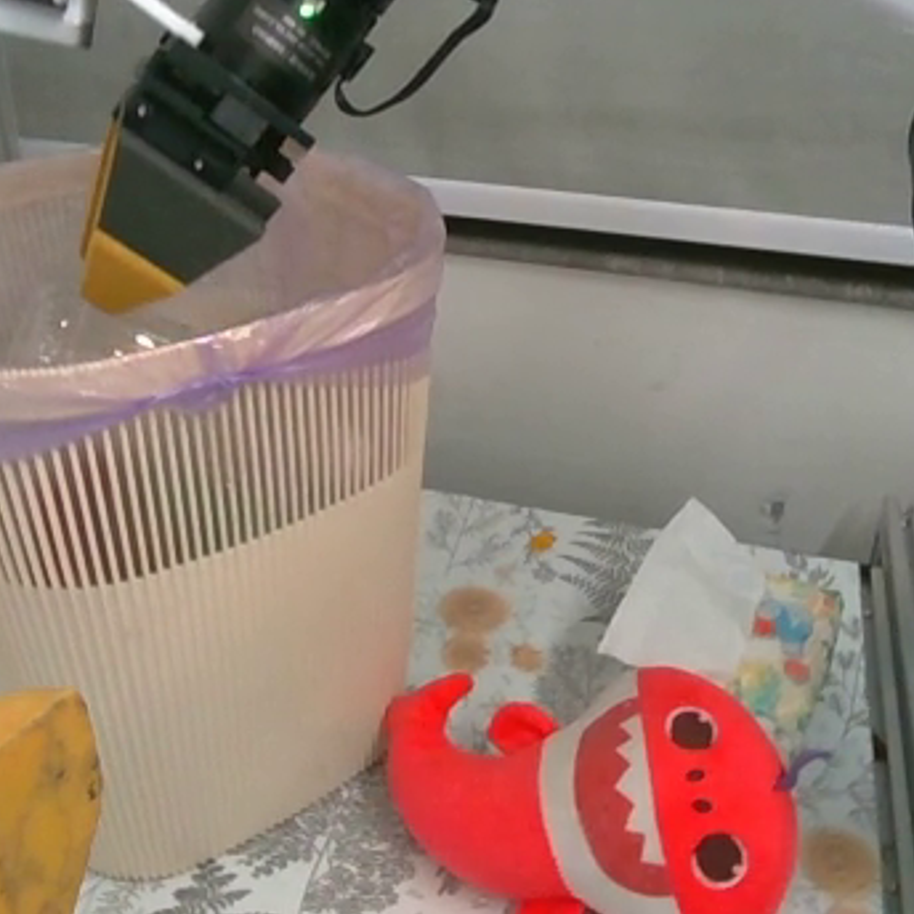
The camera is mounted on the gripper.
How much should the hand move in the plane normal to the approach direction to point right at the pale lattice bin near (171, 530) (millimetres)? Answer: left by 135, then down by 172
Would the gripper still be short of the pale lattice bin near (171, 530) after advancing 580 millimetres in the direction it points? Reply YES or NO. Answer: NO
